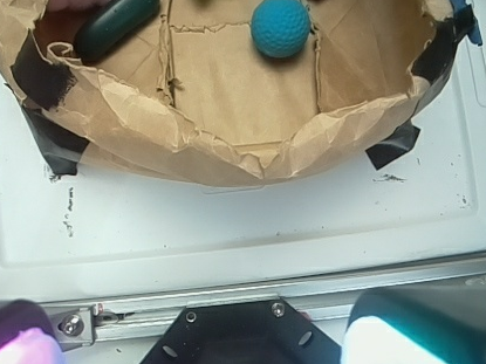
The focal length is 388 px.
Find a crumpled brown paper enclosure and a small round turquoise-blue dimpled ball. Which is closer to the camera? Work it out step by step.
Crumpled brown paper enclosure: at (185, 135), depth ≈ 15.8 cm
Small round turquoise-blue dimpled ball: at (280, 28), depth ≈ 24.3 cm
Depths: 15.8 < 24.3
Answer: crumpled brown paper enclosure
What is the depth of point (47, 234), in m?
0.28
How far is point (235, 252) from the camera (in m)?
0.27
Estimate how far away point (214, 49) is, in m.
0.28
